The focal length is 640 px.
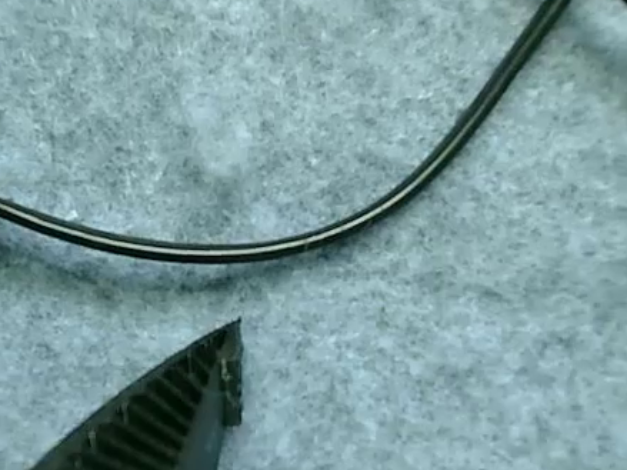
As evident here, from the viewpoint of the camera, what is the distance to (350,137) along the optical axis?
118mm

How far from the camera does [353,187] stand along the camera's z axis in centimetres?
11.8

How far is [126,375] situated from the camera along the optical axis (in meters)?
0.12

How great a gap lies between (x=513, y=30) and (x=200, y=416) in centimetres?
8.5

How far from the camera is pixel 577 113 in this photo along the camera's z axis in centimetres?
11.6

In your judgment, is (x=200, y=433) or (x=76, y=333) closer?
(x=200, y=433)

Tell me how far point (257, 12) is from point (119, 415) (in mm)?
74

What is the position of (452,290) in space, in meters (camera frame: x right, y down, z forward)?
(0.025, 0.010, 0.117)

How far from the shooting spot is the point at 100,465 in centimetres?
8.8

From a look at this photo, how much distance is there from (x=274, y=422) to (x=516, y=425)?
43 mm

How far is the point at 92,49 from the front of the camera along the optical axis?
12.1 cm

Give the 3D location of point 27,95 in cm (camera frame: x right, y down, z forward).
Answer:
(-5.5, -2.7, 12.2)

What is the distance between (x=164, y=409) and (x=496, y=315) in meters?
0.06

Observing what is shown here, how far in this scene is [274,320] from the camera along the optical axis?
118mm

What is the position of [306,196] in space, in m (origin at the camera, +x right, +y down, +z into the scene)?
(-0.001, -0.007, 0.118)

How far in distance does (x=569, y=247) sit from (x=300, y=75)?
5.7cm

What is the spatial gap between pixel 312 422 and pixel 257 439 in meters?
0.01

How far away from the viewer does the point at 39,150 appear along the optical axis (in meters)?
0.12

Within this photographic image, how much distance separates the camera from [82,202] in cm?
12.1
